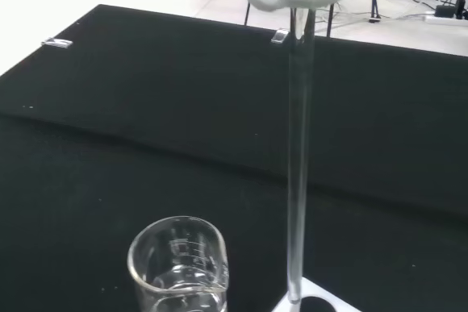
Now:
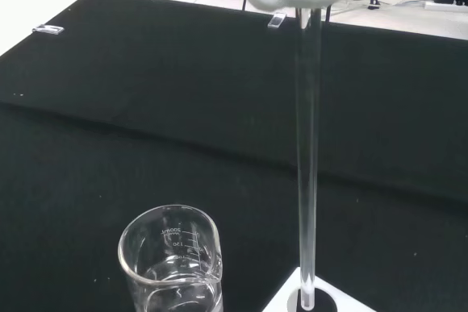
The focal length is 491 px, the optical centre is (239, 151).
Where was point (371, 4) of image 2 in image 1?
[372, 17]
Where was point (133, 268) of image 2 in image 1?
[142, 277]
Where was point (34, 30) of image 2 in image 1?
[43, 43]
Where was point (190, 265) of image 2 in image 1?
[195, 275]
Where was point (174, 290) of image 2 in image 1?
[180, 299]
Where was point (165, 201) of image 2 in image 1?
[170, 211]
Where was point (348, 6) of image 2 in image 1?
[349, 20]
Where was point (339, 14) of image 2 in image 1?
[340, 27]
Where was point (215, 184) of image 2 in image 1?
[220, 195]
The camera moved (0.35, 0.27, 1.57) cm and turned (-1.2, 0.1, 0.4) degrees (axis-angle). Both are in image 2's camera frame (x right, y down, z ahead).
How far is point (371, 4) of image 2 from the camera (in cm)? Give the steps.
In image 1: (372, 17)
Lens distortion: small
Without the rotation = (372, 17) rotated by (1.2, -0.1, -0.4) degrees = (371, 5)
Shift in y = 5 - 4 = 1 px, too small to triangulate
Estimated depth: about 258.0 cm
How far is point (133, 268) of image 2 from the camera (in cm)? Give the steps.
In image 1: (142, 277)
Lens distortion: small
Without the rotation = (142, 277) rotated by (1.2, -0.1, -0.4) degrees = (142, 267)
Shift in x = 142 - 133 = 9 px, too small to triangulate
Estimated depth: about 34.7 cm
